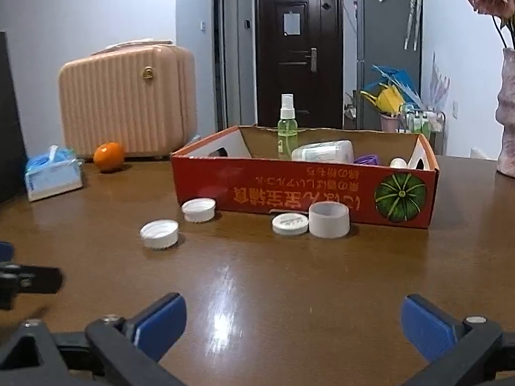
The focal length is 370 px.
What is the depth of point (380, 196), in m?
0.406
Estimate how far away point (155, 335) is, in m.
0.106
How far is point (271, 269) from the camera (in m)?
0.338
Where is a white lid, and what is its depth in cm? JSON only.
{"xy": [290, 224], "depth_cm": 40.7}
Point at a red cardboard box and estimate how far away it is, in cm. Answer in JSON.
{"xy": [235, 168], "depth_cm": 43.6}
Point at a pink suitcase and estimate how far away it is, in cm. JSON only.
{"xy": [131, 95], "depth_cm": 66.6}
